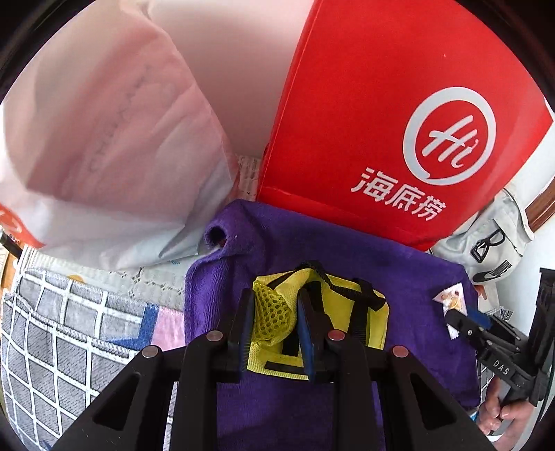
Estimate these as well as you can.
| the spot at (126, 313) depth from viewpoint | 0.131 m |
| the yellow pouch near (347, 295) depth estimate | 0.139 m |
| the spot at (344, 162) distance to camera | 0.131 m |
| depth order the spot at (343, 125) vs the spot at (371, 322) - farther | The spot at (371, 322) |
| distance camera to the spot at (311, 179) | 0.148 m |
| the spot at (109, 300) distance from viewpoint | 0.130 m |
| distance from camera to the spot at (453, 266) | 0.215 m |
